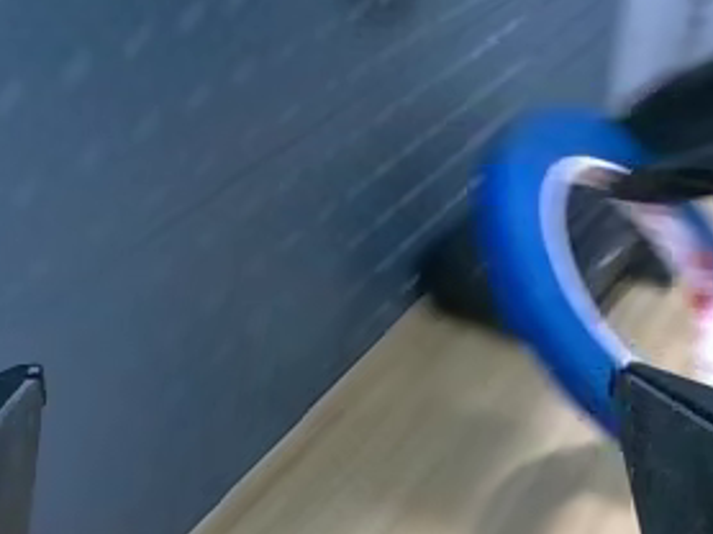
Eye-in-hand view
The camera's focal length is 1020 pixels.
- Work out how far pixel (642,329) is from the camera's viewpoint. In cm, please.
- It's about 54.1 centimeters away.
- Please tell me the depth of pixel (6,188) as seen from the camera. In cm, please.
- The depth is 26.2 centimeters.
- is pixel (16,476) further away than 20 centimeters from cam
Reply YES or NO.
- NO.
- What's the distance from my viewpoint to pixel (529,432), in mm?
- Depth: 460 millimeters.
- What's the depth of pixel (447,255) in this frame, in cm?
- Its depth is about 53.8 centimeters.
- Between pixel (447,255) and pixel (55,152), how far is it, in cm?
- It comes to 29.3 centimeters.
